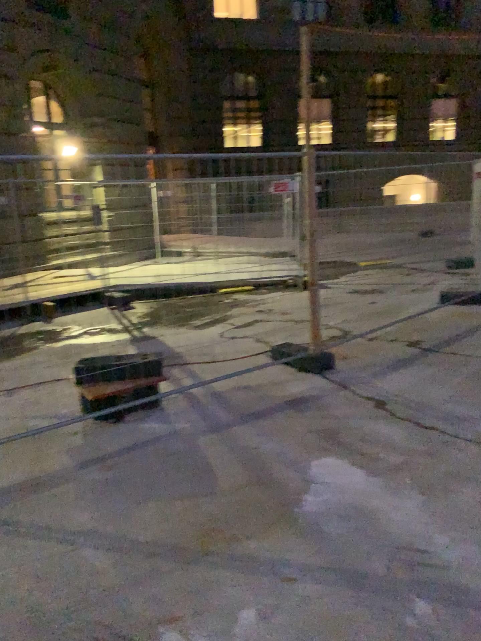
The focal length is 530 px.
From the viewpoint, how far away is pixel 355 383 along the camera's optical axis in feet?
14.9

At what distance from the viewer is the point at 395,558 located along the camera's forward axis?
7.71 ft

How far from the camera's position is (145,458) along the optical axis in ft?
11.2

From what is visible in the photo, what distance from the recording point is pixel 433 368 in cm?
477

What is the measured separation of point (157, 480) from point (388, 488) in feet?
4.32

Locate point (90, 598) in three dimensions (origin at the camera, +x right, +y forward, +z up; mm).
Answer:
(-622, 2217, -1188)

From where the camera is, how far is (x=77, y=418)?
13.4 ft

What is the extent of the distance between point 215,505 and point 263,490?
292 millimetres

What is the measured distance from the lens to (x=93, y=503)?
116 inches

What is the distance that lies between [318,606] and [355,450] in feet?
4.49

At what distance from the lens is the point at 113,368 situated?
4.23m

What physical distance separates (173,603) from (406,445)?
6.03ft

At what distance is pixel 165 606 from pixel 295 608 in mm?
524

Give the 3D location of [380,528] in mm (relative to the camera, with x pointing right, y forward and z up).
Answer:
(684, 2574, -1040)

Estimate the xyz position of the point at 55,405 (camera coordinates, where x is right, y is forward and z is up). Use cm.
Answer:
(-149, 429, -74)

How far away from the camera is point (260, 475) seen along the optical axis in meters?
3.13

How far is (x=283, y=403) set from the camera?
13.8 ft
